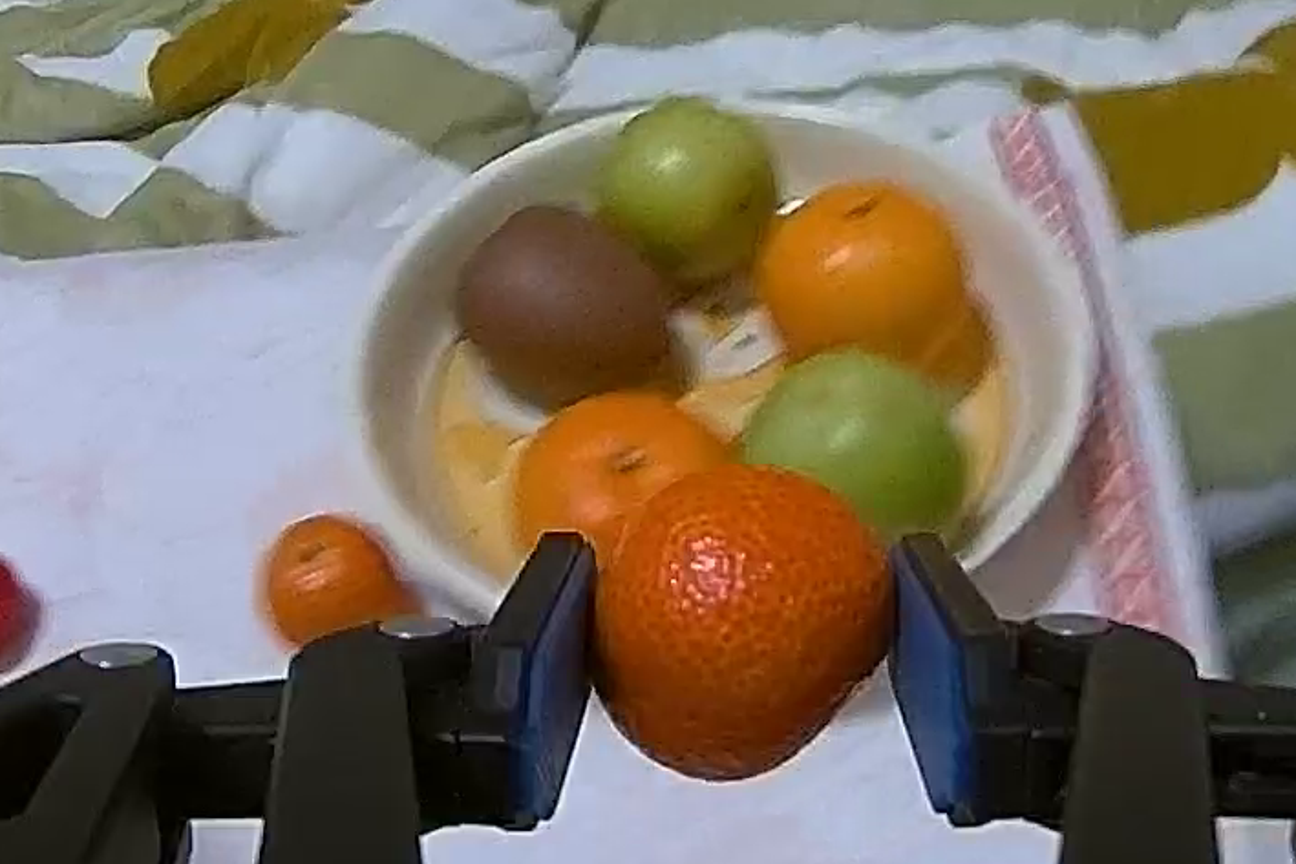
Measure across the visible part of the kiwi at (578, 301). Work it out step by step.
True size ≈ 5.2 cm
Opposite edges: (494, 375), (637, 250)
Size in pixels = √((637 - 494)² + (375 - 250)²) = 190 px
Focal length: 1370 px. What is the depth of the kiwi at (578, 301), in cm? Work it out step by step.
Depth = focal length × true size / size in pixels = 1370 × 5.2 / 190 = 37.5 cm
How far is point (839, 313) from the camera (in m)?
0.357
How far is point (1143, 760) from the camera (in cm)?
7.8
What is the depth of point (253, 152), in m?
0.717
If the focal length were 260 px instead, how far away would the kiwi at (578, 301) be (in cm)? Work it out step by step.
Depth = focal length × true size / size in pixels = 260 × 5.2 / 190 = 7.1 cm
